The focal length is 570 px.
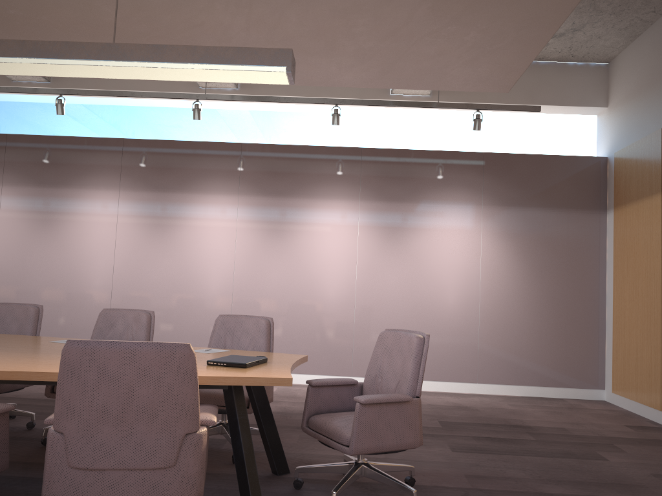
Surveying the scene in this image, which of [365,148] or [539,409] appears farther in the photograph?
[365,148]

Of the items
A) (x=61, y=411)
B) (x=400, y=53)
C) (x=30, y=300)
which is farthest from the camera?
(x=30, y=300)

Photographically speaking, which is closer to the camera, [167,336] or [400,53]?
[400,53]

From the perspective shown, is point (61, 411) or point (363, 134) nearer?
point (61, 411)

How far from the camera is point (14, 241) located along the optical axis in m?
7.42

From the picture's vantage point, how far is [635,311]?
6.37 metres

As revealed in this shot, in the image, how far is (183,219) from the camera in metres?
7.37

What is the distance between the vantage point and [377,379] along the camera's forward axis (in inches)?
140

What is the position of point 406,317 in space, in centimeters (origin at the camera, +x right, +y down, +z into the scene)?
(95, 87, 718)

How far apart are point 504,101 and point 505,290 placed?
2.43 meters

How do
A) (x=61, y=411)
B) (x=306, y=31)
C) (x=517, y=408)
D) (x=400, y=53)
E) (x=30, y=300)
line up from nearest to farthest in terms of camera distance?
(x=61, y=411) → (x=306, y=31) → (x=400, y=53) → (x=517, y=408) → (x=30, y=300)

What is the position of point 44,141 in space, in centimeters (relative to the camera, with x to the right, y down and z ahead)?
(-375, -140, 752)

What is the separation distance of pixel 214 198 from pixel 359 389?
4360mm

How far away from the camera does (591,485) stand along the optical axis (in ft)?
12.1

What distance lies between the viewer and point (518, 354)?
7104 mm

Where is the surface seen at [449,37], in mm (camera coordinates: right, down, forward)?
(883, -1566, 4266)

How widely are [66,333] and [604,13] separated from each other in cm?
733

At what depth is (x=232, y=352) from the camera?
12.0ft

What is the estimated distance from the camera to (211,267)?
7.31m

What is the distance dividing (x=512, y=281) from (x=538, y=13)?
397cm

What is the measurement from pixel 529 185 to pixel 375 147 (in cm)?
205

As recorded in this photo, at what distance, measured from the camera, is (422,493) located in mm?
3411

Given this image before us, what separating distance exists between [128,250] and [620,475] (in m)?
5.92
